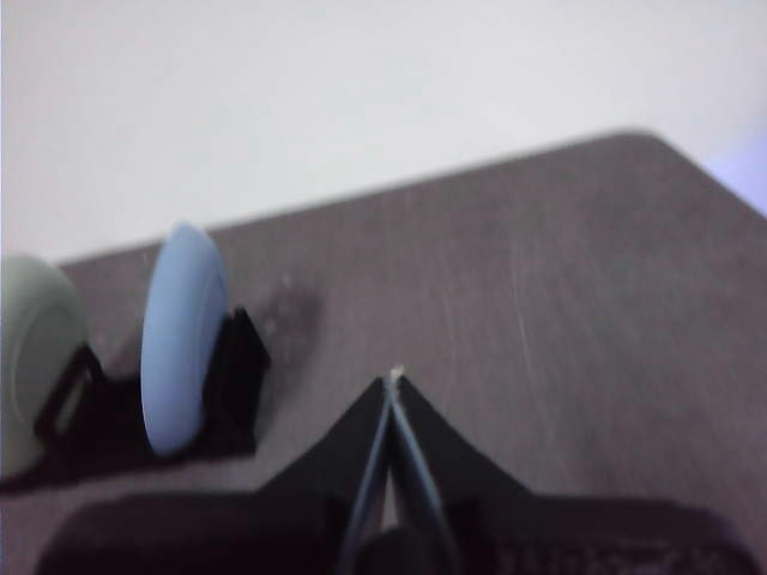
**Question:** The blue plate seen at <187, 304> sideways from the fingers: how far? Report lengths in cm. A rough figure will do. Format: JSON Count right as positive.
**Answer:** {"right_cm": -15}

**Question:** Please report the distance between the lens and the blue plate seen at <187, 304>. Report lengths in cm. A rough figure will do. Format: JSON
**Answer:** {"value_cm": 39}

